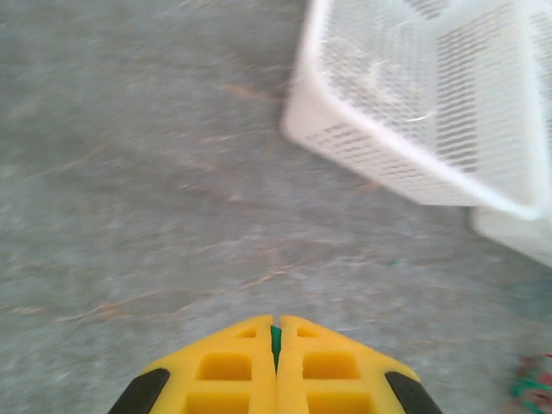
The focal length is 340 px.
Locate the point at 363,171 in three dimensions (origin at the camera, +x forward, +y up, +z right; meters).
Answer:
(0.327, 0.035, 0.088)

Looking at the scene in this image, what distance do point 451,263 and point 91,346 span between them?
363mm

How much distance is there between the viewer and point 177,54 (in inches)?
11.30

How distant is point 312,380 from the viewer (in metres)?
0.061

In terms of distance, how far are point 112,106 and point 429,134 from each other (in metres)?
0.349

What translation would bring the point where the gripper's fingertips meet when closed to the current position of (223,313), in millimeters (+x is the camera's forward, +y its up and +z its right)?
(158, -44, -37)

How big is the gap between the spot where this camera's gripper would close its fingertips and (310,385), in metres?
0.035

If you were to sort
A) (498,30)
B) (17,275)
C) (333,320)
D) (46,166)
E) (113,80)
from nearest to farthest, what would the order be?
(17,275) < (46,166) < (113,80) < (333,320) < (498,30)

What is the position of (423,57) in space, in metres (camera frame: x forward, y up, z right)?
(0.453, 0.202, 0.205)

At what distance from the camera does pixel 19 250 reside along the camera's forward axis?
0.204m

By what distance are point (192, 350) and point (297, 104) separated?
22.7 cm

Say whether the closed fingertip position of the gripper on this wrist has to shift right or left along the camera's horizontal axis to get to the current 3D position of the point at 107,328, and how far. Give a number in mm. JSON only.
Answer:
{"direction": "left", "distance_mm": 106}

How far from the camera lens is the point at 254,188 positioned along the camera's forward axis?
0.290m

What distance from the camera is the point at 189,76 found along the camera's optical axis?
0.287 meters

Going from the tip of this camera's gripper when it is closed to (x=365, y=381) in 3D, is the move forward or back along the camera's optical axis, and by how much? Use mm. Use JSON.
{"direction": "back", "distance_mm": 33}

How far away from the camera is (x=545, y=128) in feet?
1.110

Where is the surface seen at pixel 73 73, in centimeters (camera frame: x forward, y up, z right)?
(24.4, 9.7, -14.4)

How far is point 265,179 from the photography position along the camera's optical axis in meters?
0.297

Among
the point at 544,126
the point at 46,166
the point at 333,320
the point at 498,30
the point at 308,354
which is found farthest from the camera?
the point at 498,30

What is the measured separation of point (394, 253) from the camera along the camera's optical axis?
34.6 centimetres

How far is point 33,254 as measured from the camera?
20.7 cm

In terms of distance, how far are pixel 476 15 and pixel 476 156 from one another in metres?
0.211

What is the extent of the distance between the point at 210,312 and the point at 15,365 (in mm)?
116

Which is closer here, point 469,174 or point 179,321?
point 179,321

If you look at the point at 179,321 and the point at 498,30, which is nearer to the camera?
the point at 179,321

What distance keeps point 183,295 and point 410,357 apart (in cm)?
22.7

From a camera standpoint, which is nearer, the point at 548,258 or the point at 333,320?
the point at 333,320
